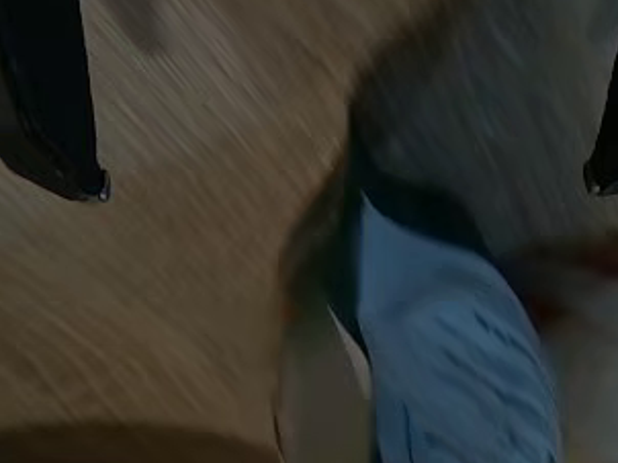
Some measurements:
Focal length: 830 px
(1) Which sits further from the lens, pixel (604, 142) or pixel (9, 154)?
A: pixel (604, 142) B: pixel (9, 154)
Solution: A: pixel (604, 142)
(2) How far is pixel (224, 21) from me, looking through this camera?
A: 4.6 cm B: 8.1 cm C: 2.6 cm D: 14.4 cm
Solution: D: 14.4 cm
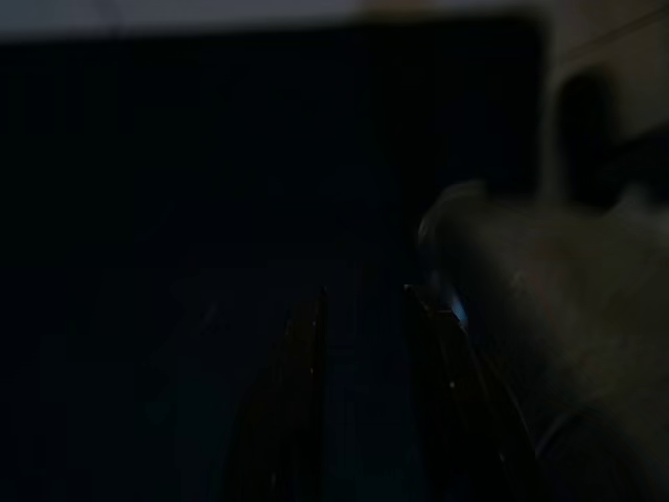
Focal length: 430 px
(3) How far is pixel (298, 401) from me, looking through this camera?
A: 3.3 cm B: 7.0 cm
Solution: B: 7.0 cm
